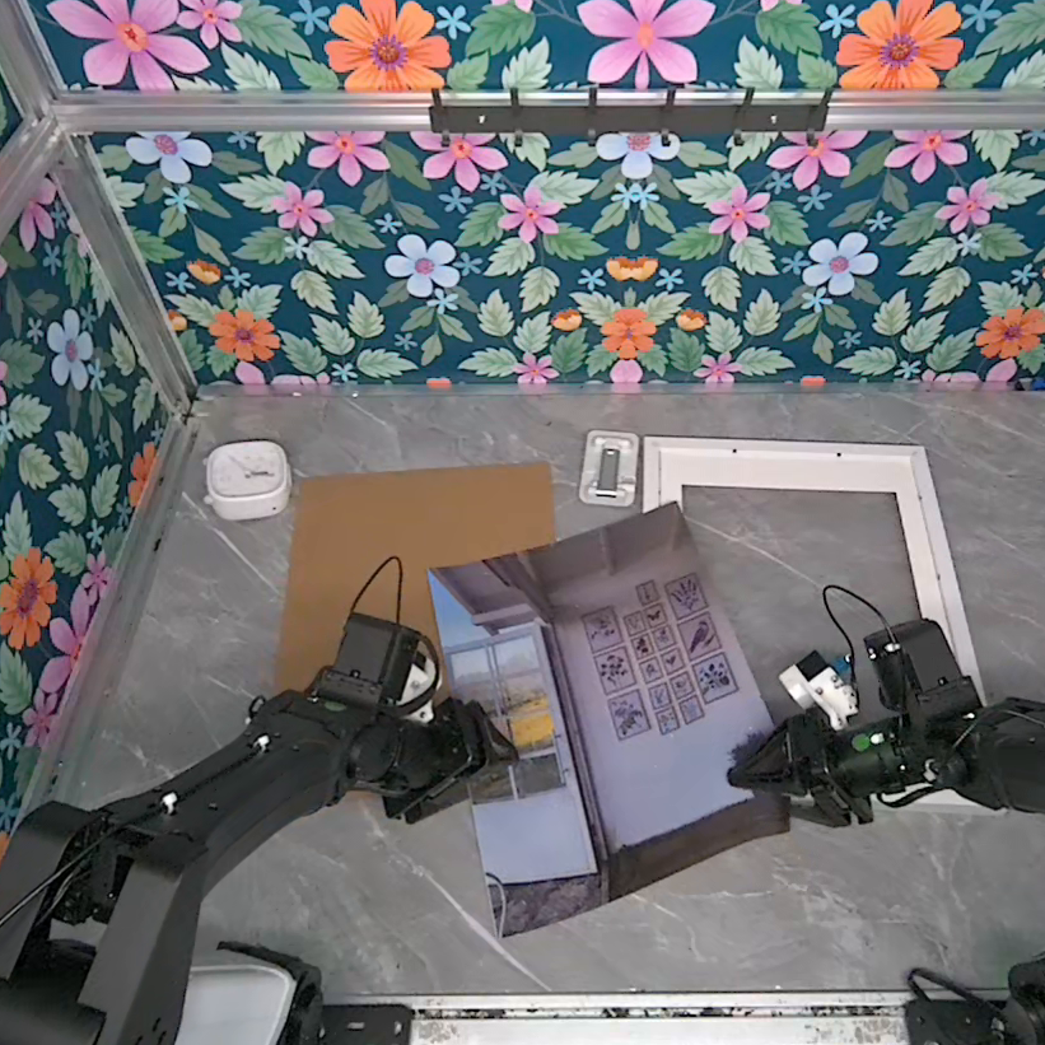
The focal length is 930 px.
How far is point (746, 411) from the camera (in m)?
1.209
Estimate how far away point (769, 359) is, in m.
1.228
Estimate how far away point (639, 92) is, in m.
0.949
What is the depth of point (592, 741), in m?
0.915
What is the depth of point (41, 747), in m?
0.969
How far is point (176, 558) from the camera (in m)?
1.078
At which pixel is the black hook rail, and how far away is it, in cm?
(513, 116), 92.9 cm
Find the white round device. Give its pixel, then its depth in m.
(247, 481), 1.087 m
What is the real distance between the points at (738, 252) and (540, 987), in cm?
79.8
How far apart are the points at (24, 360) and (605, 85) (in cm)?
65.0
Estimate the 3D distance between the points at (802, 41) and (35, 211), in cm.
79.2
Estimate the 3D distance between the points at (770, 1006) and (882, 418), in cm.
70.9
